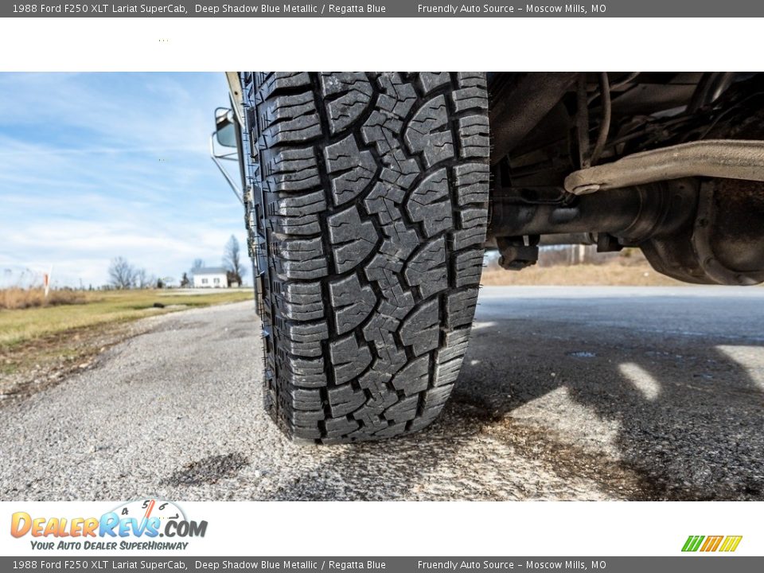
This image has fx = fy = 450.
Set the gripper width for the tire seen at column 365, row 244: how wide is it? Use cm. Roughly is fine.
roughly 25 cm
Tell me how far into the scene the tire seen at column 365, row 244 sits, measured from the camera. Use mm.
roughly 484 mm
